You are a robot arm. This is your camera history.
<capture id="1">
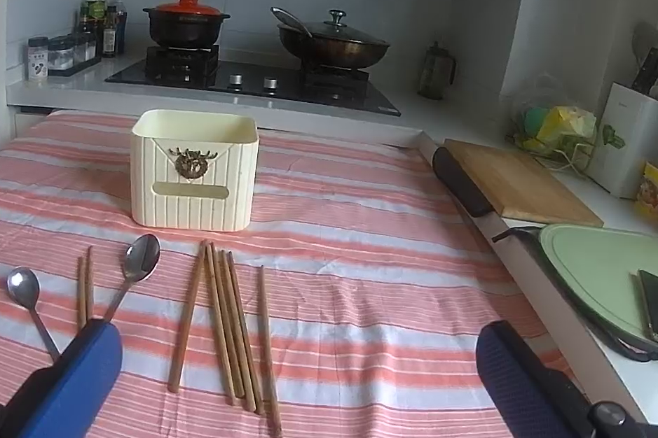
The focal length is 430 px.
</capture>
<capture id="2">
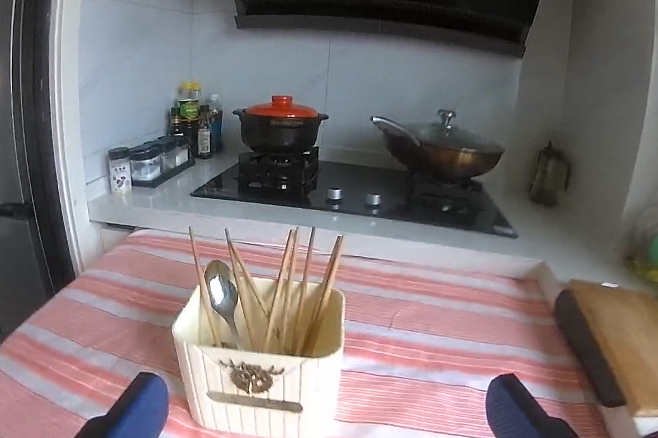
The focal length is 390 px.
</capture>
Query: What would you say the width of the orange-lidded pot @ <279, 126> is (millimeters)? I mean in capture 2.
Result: 202
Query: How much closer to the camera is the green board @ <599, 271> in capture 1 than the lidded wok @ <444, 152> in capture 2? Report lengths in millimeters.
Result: 366
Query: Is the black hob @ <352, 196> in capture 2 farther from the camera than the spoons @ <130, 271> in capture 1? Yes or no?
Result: yes
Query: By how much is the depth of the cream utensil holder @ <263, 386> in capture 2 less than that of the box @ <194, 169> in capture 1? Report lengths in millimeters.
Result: 172
